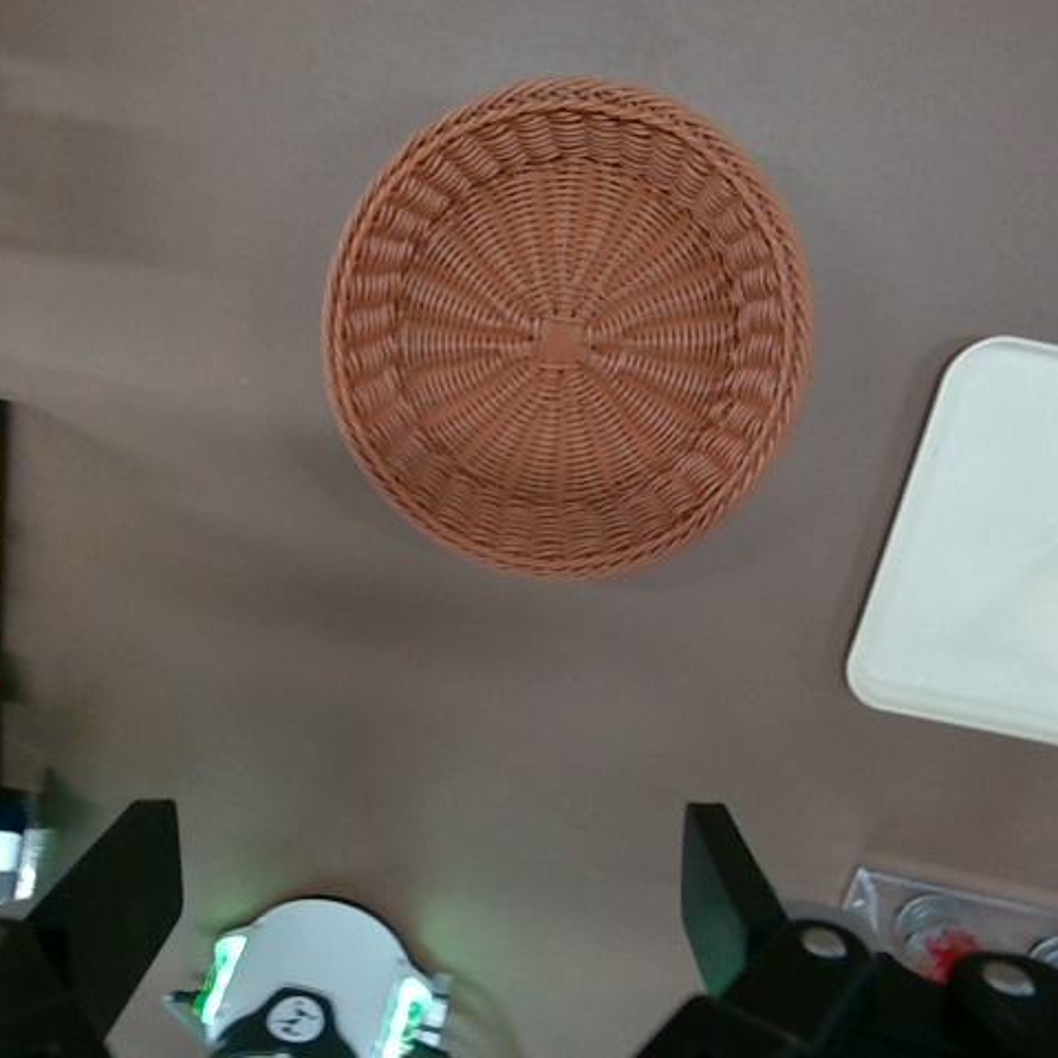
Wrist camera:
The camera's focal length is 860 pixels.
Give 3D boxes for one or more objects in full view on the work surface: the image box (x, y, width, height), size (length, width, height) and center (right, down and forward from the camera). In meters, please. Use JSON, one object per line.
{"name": "round wicker basket", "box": [324, 79, 487, 498], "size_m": [0.283, 0.282, 0.060], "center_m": [0.021, -0.117, 0.542]}

